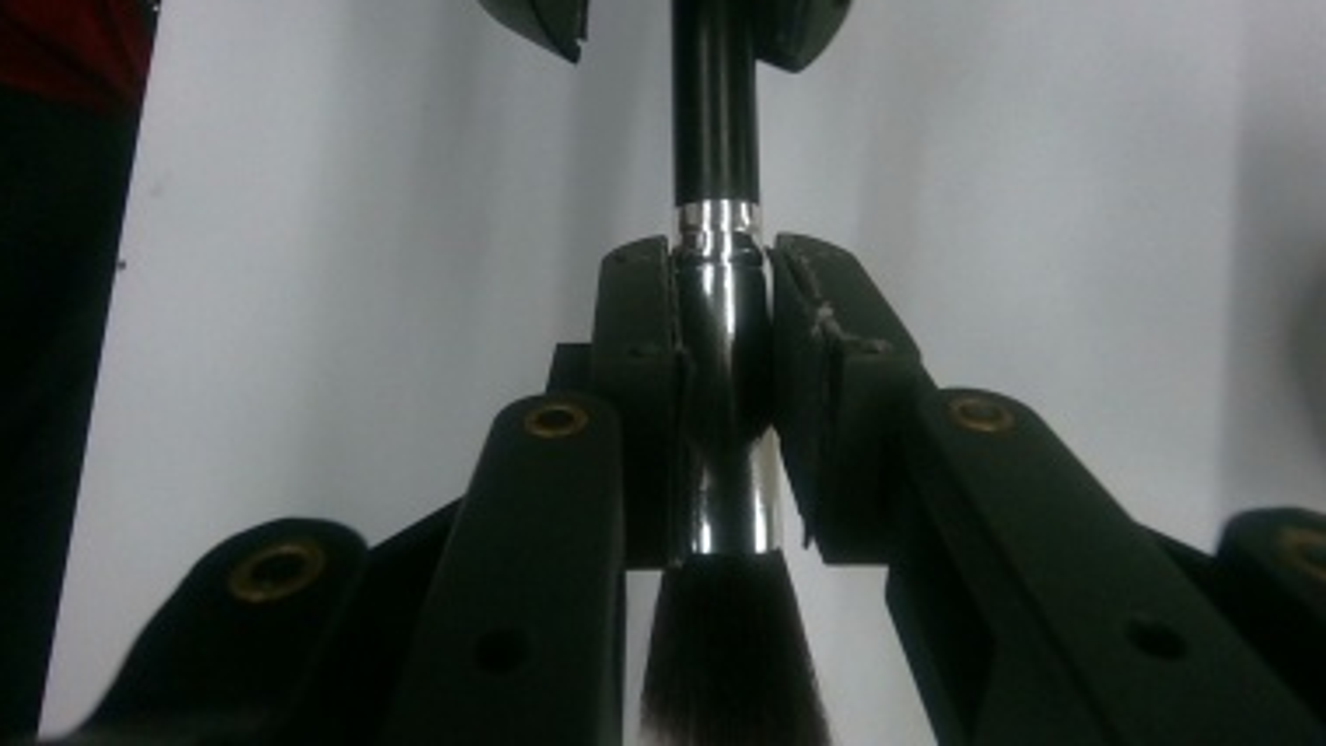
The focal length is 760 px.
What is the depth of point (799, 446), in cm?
8.4
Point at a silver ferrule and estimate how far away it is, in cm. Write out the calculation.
Position in the image: (725, 443)
Endpoints: (718, 201), (731, 550)
Apparent span = √((731 - 718)² + (550 - 201)²) = 349 px
Physical span ≈ 4.2 cm
Depth = focal length · physical span / apparent span = 760 · 4.2 / 349 = 9.1 cm
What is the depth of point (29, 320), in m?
0.184
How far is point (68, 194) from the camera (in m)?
0.185
